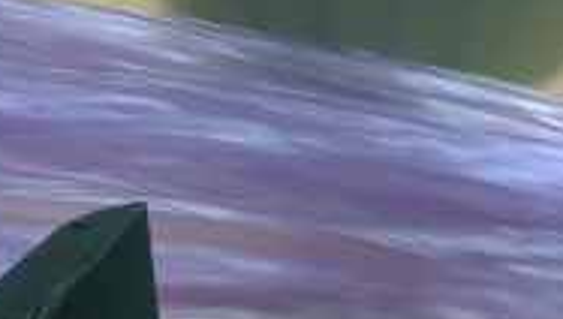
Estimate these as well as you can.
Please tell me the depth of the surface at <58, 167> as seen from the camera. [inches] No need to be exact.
around 8 inches
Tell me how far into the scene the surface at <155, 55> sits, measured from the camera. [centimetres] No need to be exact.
around 23 centimetres
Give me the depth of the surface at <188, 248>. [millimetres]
around 180 millimetres
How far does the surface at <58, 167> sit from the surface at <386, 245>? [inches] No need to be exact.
around 4 inches
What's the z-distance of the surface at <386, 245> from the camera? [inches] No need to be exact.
around 7 inches
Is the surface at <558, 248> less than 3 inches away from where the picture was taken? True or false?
false
